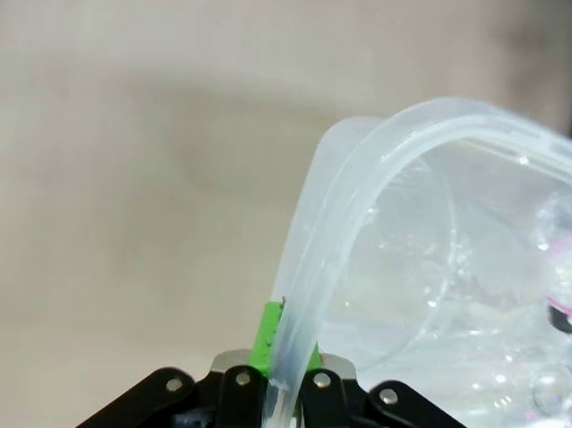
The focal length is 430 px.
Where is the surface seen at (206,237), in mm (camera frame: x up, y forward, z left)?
(-19, 348, 65)

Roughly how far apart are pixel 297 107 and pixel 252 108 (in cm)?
4.2

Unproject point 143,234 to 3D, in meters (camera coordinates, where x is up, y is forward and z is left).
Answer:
(-0.016, 0.325, 0.111)

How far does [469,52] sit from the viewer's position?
382 millimetres

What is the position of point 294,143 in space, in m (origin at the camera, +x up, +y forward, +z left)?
(0.062, 0.373, -0.008)

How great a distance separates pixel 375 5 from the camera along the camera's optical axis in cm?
36.1

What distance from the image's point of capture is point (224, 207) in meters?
0.352

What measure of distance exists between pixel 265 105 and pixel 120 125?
121mm

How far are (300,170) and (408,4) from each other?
7.54 inches

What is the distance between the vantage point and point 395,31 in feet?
1.215

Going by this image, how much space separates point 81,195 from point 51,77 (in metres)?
0.092

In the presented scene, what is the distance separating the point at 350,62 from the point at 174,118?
0.166m

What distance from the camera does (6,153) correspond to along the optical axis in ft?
0.873

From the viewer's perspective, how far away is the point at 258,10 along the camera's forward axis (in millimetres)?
340

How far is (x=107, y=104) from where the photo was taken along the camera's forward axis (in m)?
0.297

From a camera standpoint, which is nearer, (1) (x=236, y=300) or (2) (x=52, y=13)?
(2) (x=52, y=13)

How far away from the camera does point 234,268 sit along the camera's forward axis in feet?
1.193

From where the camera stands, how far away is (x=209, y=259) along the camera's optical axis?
35.2 cm

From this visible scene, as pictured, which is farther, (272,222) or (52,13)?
(272,222)

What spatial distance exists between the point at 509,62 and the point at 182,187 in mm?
341
